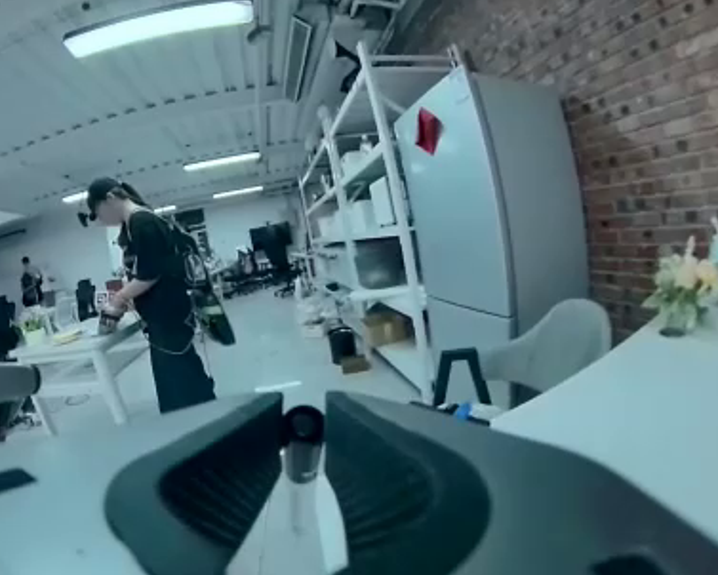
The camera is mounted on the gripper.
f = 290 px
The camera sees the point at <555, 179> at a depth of 992mm.
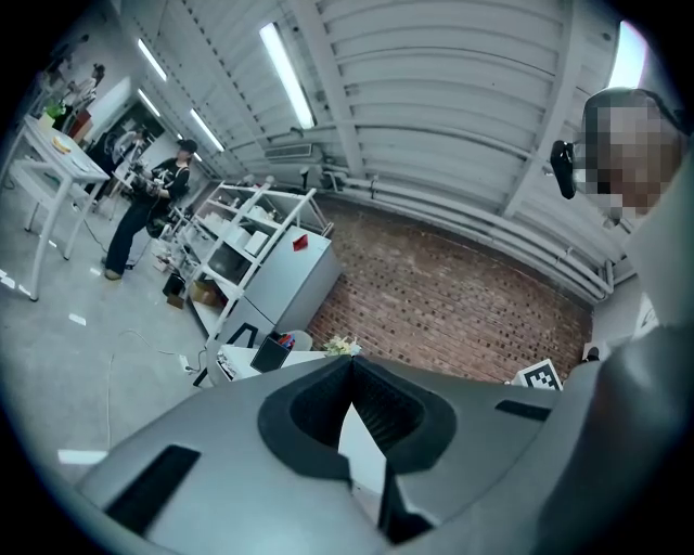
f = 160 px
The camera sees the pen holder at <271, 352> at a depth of 456mm.
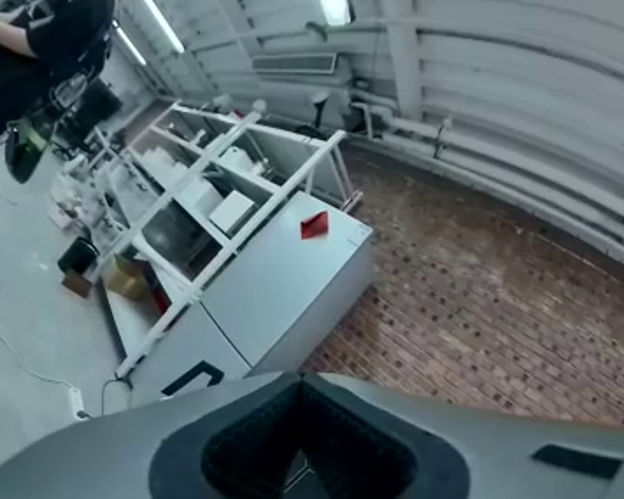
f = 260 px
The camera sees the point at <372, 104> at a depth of 2093mm.
